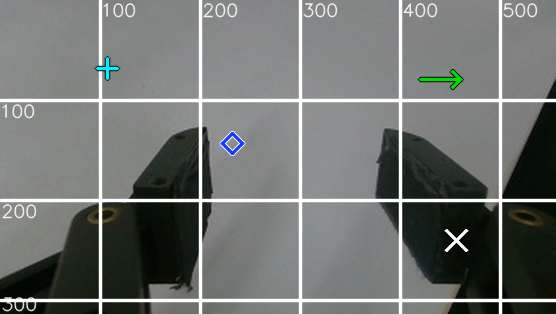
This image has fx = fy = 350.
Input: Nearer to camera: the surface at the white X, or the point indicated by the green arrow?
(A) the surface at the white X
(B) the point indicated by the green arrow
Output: A
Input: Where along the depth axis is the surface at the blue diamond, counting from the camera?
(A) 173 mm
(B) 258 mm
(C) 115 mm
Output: A
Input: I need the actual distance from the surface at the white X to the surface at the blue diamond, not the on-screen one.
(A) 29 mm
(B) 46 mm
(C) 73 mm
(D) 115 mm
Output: D
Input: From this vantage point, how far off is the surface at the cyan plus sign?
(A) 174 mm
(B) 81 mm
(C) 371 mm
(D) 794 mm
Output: A
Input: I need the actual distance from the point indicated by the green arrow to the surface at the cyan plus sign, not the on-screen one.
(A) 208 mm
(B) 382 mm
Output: A
